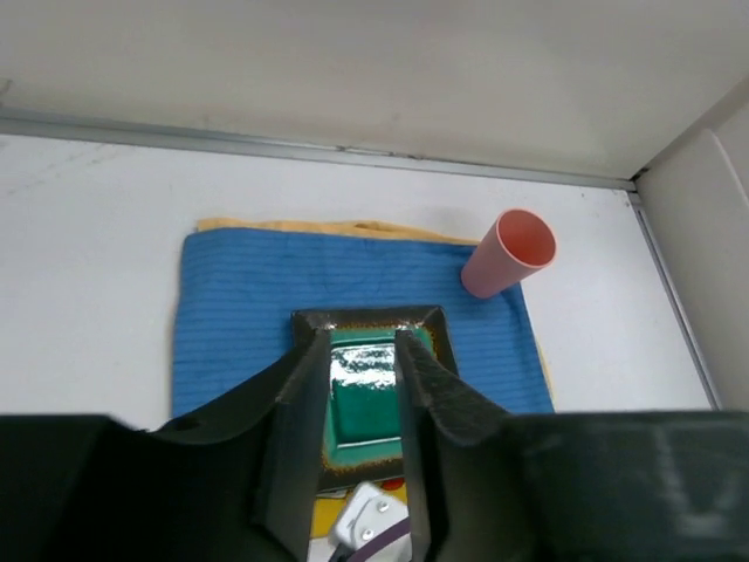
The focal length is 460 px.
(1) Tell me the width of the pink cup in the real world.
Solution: 7.7cm.
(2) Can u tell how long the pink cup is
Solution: 13.4cm.
